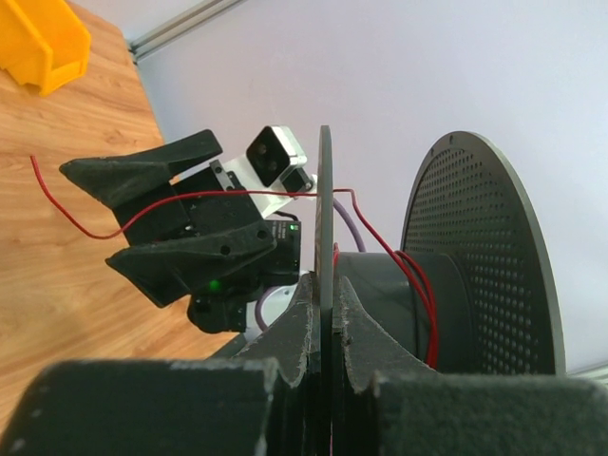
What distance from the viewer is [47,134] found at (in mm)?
609

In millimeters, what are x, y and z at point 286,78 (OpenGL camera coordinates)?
(-37, 329, -911)

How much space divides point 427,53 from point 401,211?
0.330 metres

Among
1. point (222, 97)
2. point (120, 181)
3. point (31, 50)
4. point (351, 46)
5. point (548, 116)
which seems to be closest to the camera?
point (120, 181)

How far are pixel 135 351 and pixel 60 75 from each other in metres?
0.416

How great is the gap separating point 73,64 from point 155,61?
0.365 meters

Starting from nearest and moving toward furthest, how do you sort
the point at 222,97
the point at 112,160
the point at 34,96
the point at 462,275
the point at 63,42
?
the point at 462,275 → the point at 112,160 → the point at 34,96 → the point at 63,42 → the point at 222,97

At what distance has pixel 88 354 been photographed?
21.02 inches

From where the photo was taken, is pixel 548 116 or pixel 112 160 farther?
pixel 548 116

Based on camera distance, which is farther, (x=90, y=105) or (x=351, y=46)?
(x=351, y=46)

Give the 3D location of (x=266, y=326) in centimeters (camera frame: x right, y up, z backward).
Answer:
(-4.1, -10.9, -45.7)

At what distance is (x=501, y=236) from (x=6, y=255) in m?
0.534

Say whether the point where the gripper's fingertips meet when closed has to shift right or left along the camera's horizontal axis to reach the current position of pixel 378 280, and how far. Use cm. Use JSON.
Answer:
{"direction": "right", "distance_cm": 2.5}

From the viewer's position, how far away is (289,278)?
43.2cm

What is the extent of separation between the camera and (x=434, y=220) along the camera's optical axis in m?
0.205

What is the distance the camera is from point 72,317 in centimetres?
53.3

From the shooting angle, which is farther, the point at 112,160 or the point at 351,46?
the point at 351,46

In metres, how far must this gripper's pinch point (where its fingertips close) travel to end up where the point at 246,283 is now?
0.294

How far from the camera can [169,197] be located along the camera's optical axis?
0.336m

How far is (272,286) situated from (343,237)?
0.480 m

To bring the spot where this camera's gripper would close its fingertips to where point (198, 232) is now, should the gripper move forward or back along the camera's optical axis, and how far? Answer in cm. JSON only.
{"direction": "forward", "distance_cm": 18.2}

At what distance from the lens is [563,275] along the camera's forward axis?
800 millimetres

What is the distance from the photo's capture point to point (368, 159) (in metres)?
0.881

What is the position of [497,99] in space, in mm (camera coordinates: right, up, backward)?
(392, 261, -807)

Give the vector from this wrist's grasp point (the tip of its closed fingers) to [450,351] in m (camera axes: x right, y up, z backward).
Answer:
(0.050, -0.030, -0.010)

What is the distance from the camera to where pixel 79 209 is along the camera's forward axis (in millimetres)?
613
